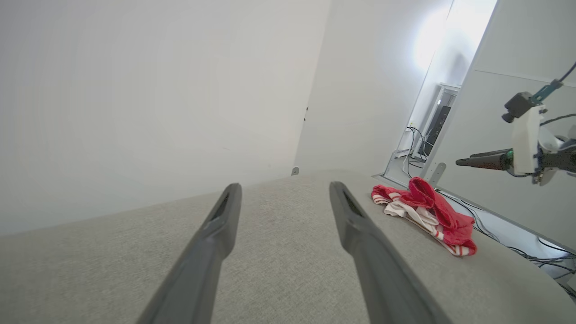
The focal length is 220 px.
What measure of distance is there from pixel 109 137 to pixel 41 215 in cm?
16.0

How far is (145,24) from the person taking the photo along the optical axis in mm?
329

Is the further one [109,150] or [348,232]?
[109,150]

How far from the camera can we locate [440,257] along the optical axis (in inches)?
11.83

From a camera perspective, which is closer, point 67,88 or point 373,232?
point 373,232

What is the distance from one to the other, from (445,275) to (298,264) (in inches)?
7.58

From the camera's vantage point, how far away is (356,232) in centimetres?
7.3

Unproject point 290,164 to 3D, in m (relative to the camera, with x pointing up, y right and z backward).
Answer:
(-0.039, 0.014, -0.683)

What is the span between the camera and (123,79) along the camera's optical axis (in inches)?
13.35

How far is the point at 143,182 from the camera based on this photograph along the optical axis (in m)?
0.42

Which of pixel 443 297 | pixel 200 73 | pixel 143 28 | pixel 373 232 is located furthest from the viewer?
pixel 200 73

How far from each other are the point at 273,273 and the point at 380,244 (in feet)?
0.64

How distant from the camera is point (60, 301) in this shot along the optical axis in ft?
0.56

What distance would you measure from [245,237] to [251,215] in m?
0.05

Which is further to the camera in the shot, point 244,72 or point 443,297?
point 244,72

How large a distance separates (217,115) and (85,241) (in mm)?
303

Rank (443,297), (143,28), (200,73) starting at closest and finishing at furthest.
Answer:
(443,297) → (143,28) → (200,73)

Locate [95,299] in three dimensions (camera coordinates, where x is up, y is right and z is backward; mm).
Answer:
(-126, -162, -178)

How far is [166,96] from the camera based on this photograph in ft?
1.28

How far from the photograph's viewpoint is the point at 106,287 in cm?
18.9

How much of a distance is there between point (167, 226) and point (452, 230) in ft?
1.40

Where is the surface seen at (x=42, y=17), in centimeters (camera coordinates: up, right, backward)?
(16.6, -30.1, -25.4)

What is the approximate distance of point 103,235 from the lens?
0.819ft
